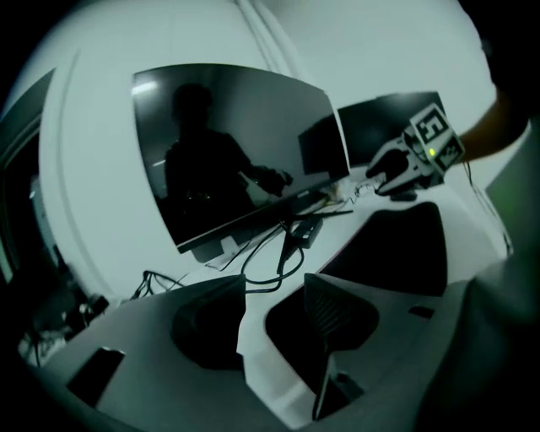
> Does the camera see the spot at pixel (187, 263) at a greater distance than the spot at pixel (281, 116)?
yes
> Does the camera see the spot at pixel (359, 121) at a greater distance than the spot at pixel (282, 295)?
yes
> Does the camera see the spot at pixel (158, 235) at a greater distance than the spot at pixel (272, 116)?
yes
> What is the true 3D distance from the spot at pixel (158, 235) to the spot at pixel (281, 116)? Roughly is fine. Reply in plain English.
It comes to 19 inches.
